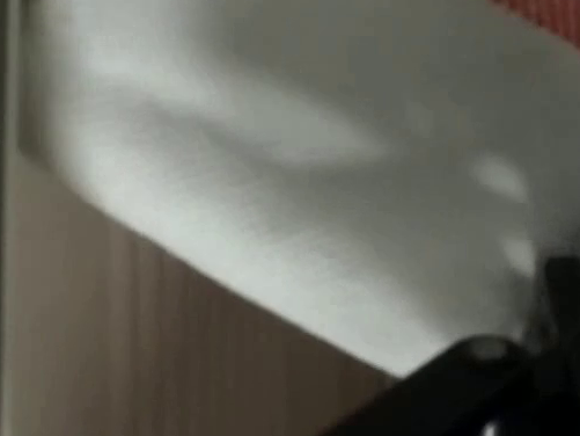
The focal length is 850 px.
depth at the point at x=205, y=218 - 16.9cm.
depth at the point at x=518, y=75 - 16.0cm.
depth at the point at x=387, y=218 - 16.9cm.
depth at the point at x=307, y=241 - 17.0cm.
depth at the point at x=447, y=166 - 16.7cm.
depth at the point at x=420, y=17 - 15.8cm.
